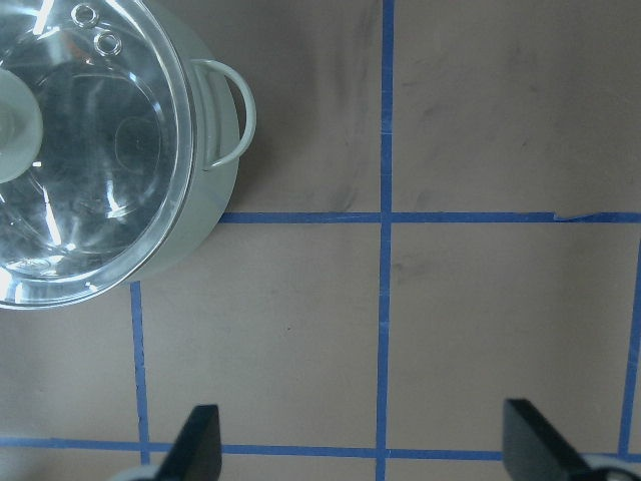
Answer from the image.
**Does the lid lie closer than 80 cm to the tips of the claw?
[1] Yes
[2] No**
1

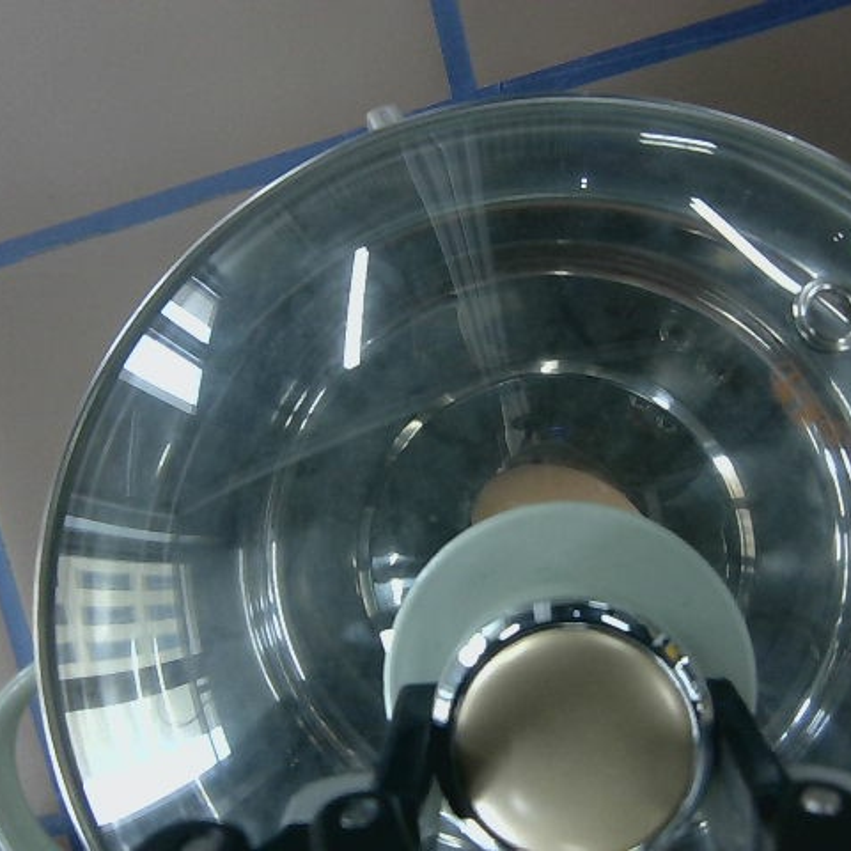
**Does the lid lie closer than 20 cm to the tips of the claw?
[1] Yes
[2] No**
1

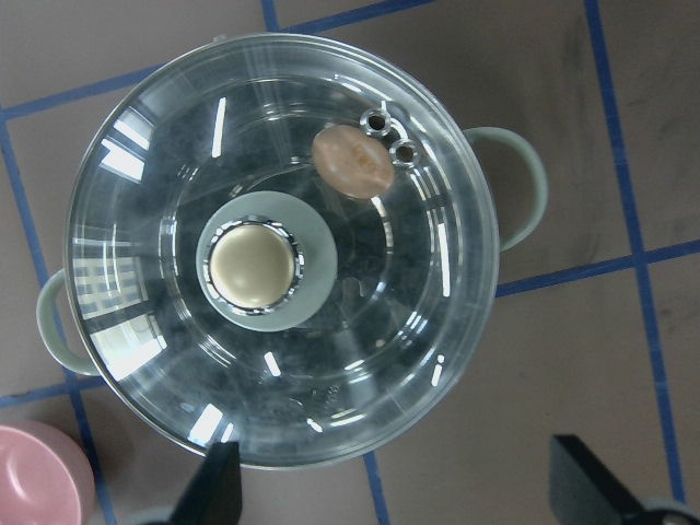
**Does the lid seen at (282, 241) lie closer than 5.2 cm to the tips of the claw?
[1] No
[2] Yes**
1

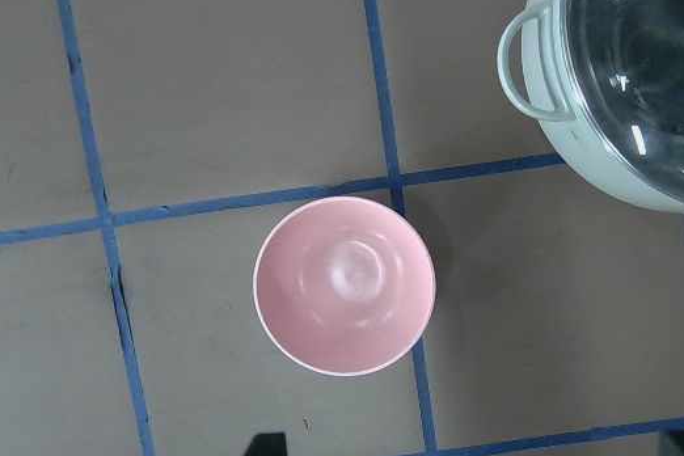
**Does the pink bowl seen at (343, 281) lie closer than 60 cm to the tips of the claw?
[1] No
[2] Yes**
2

